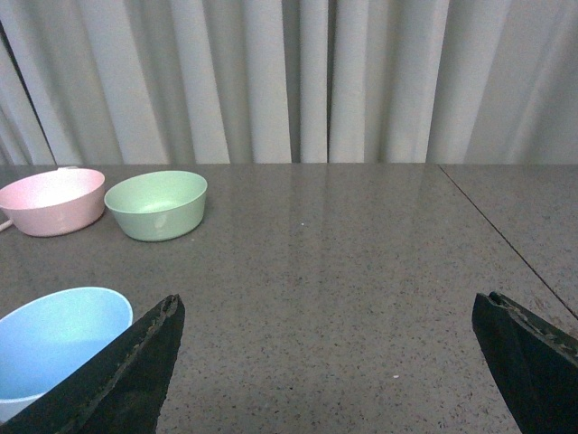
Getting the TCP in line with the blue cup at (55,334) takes 156mm left and 105mm down.
